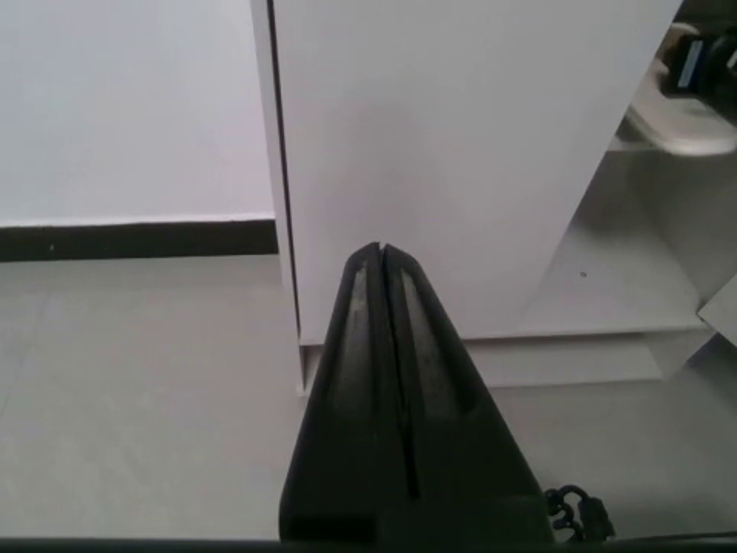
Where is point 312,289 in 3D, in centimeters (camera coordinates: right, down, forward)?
(-5.5, 1.3, 46.9)

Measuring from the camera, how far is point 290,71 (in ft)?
1.015

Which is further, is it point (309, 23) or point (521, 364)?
point (521, 364)

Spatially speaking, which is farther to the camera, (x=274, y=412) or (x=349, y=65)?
(x=274, y=412)

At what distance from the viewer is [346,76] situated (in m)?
0.317

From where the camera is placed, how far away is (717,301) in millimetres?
558

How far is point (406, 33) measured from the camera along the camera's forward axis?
30.3cm

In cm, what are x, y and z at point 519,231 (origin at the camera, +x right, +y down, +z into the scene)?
(12.8, -3.9, 43.8)

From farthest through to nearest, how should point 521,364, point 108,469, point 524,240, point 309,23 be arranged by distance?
point 521,364 → point 108,469 → point 524,240 → point 309,23

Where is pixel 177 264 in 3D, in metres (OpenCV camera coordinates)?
(-0.293, -0.017, 0.745)

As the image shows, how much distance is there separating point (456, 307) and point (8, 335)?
601mm

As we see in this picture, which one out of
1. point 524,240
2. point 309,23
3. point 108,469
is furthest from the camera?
point 108,469

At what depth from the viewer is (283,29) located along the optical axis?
0.290m

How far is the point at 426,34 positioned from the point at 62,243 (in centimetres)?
63.8

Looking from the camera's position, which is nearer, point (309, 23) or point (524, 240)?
point (309, 23)

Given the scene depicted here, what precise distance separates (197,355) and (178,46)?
1.248 ft

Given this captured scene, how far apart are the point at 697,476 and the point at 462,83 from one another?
1.890ft

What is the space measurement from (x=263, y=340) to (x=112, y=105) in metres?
0.349

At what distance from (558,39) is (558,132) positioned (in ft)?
0.225

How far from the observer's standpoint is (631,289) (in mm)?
591

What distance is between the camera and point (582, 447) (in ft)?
2.077

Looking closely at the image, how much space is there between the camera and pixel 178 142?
2.049ft

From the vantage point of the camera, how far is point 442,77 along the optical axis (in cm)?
32.6
